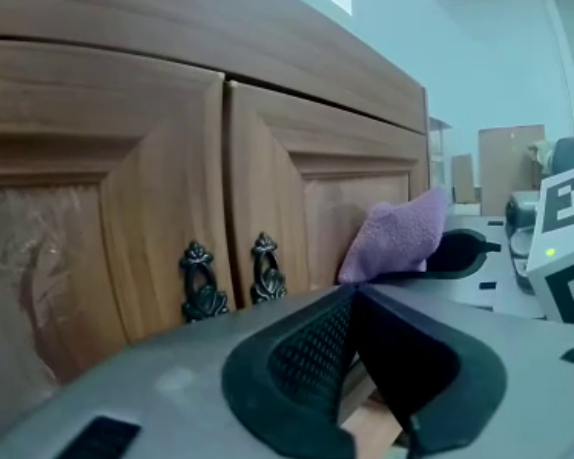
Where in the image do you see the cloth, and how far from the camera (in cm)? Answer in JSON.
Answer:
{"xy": [395, 237], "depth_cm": 15.1}

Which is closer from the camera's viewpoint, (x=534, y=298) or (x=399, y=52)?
(x=534, y=298)

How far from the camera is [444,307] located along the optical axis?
0.077 m

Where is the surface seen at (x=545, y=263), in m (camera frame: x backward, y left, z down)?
(-0.061, -0.103, 0.022)

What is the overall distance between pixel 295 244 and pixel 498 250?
0.458 feet

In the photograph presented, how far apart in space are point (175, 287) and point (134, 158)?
0.055 metres

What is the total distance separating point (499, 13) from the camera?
0.895 meters

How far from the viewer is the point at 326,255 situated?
170 mm

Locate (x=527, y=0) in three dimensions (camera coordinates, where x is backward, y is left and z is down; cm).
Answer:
(-64.5, -200.9, -192.4)

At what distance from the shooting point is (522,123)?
44.59 inches

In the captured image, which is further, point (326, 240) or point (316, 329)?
point (326, 240)

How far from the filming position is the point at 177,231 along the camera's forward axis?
101mm

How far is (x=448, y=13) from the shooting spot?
4.090 ft

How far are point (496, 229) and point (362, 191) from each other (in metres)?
0.114

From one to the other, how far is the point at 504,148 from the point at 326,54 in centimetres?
214.0

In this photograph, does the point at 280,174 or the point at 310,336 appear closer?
the point at 310,336

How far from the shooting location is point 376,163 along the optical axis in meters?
0.188

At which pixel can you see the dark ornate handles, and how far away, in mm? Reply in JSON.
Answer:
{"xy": [206, 300], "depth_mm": 109}

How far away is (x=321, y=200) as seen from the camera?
15.9 centimetres
